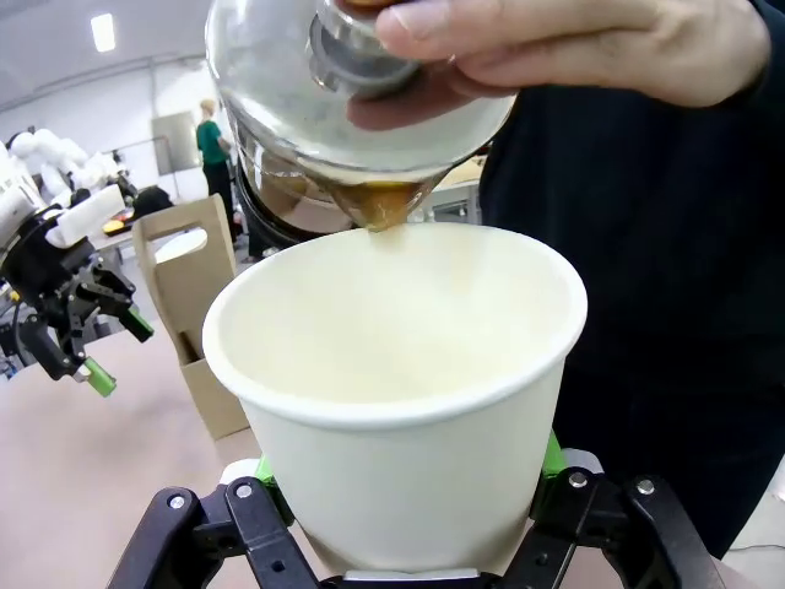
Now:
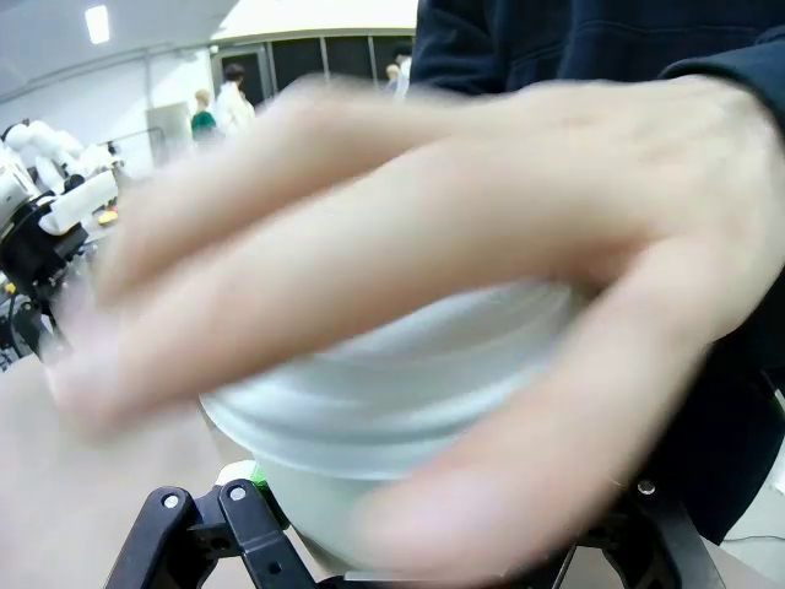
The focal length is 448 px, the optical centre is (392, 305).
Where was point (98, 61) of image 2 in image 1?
[104, 70]
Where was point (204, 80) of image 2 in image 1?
[208, 89]
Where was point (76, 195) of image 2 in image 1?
[82, 210]
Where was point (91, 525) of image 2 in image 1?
[94, 531]
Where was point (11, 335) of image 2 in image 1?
[15, 342]
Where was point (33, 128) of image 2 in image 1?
[39, 136]
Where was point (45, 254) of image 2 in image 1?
[52, 267]
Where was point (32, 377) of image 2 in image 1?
[35, 385]
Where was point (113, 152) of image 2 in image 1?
[118, 161]
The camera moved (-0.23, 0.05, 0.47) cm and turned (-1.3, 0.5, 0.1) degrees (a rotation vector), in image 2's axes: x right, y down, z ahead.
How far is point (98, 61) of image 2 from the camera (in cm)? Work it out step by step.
Same point in image 1: (104, 70)
Lens distortion: too large to triangulate
Estimated depth ≈ 444.7 cm
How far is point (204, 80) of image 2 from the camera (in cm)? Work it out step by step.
Same point in image 1: (208, 89)
Lens distortion: too large to triangulate
Estimated depth ≈ 534.5 cm
